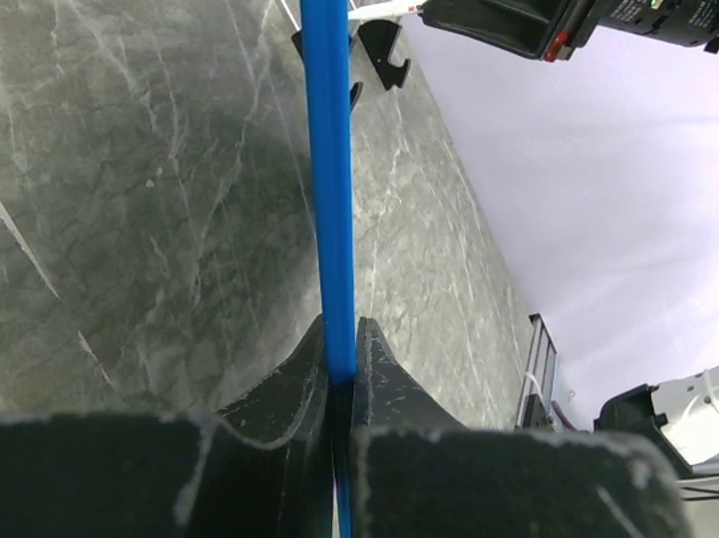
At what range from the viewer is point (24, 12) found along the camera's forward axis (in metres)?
0.220

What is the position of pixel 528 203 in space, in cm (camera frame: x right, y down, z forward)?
(24.4, -9.4, 74.3)

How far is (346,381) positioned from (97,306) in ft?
0.486

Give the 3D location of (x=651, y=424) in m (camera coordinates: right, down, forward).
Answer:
(0.272, 0.144, 0.473)

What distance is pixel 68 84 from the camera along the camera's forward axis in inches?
8.92

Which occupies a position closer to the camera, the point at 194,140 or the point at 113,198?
the point at 113,198

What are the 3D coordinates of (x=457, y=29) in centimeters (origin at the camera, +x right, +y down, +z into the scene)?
(6.2, -15.2, 32.6)

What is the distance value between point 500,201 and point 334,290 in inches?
27.58

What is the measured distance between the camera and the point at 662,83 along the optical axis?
2.065ft

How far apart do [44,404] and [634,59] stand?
0.708 meters

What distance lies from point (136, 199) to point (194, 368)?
0.081 metres

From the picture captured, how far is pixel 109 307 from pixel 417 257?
1.044 feet

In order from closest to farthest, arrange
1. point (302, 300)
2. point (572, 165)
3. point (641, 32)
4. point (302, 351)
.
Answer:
1. point (302, 351)
2. point (302, 300)
3. point (641, 32)
4. point (572, 165)

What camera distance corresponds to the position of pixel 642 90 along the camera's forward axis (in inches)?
25.22

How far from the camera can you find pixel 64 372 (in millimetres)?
189

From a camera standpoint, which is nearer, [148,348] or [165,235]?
[148,348]

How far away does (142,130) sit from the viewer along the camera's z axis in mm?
253

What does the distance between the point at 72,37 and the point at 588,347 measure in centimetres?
77.6

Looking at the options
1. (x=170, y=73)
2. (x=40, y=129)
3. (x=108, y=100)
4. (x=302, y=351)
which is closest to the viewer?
(x=302, y=351)

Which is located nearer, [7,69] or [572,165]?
[7,69]

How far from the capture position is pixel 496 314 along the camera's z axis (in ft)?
2.084

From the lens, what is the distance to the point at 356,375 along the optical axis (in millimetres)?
100

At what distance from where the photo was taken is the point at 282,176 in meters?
0.342
